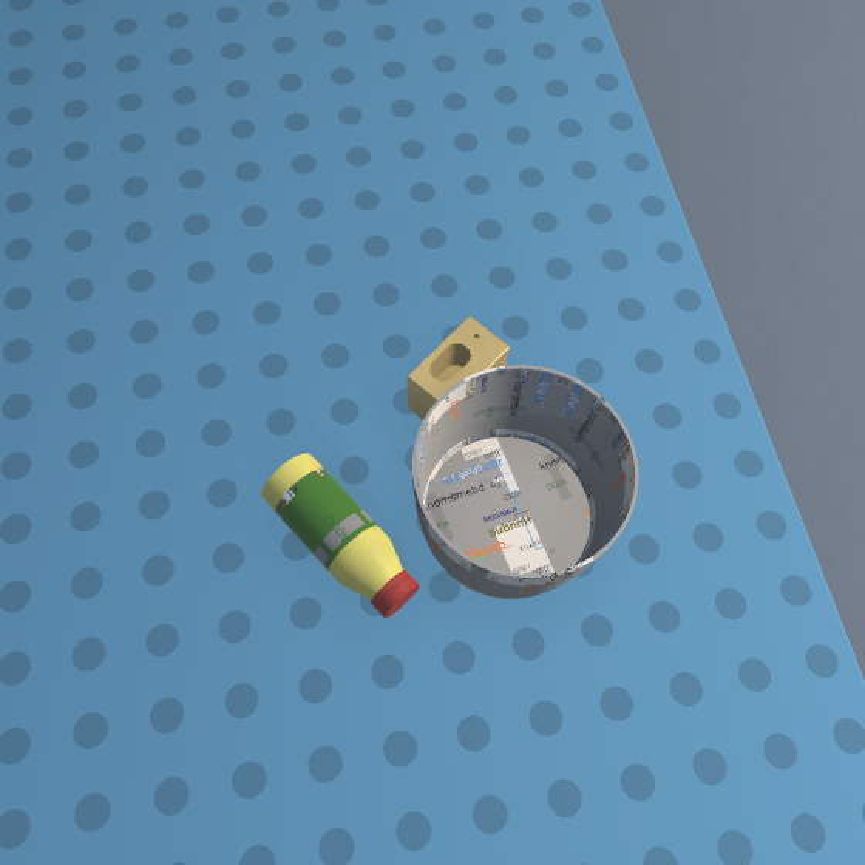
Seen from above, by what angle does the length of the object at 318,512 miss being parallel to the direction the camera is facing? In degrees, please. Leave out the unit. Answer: 46
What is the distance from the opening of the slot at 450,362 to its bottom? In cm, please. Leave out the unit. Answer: 3
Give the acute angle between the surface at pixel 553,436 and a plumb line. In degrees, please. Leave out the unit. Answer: 7
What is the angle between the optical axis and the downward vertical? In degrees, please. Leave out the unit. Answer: 23
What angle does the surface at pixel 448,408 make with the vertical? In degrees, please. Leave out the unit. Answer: 2
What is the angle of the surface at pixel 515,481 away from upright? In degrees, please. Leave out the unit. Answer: 90
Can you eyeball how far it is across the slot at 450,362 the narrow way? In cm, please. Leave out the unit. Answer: 2
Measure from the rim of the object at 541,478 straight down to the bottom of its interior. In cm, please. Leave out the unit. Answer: 9
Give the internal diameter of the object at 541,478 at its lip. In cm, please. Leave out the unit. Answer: 13
